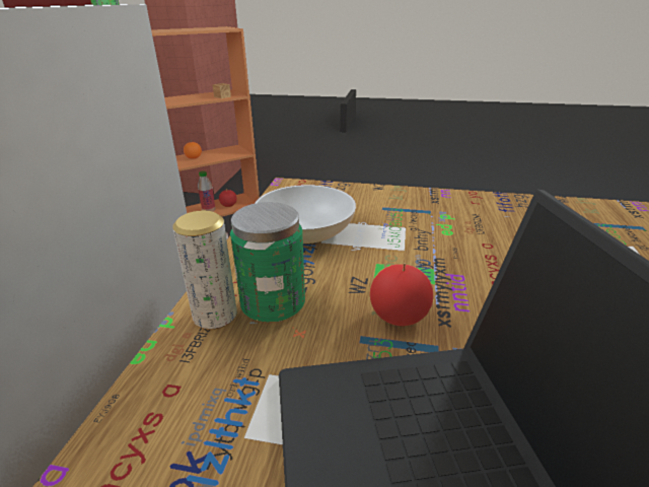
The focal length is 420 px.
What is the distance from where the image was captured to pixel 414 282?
46.4 cm

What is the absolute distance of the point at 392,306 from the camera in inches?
18.18

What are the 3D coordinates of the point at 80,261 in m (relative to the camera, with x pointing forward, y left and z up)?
(0.686, 0.401, -0.029)

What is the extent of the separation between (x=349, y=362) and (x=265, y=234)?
0.159 m

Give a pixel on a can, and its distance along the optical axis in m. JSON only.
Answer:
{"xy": [206, 268], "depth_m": 0.447}

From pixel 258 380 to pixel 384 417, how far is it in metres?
0.134

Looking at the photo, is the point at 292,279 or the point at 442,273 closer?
the point at 292,279

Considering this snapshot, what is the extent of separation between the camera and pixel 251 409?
0.398 meters

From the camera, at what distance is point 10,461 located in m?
0.589

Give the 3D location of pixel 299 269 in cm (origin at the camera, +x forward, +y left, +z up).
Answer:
(48.7, 2.9, -3.0)

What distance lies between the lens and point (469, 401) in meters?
0.389

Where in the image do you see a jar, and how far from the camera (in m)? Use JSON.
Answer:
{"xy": [269, 261], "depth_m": 0.454}

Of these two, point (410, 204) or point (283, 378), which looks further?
point (410, 204)

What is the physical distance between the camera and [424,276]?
0.478 metres

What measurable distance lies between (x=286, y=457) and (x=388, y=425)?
0.303 ft

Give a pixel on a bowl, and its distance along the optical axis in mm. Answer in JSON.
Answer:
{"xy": [316, 209], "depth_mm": 741}

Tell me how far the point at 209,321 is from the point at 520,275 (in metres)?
0.333

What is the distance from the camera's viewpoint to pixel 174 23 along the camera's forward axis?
6.499 ft

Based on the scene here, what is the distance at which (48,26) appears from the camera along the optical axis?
58.6cm

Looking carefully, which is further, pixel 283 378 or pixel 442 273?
pixel 442 273
